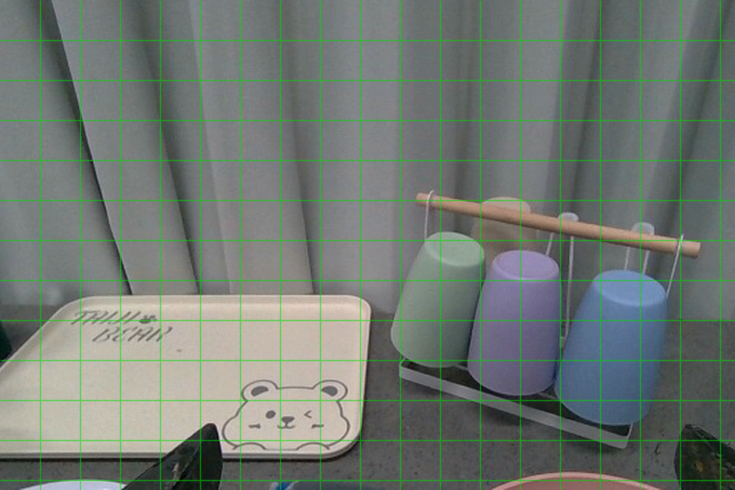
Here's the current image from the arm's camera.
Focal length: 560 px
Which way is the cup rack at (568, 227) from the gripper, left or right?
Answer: Confirmed: right.
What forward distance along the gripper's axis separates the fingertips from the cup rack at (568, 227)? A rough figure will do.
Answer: Roughly 40 cm ahead of the tips.
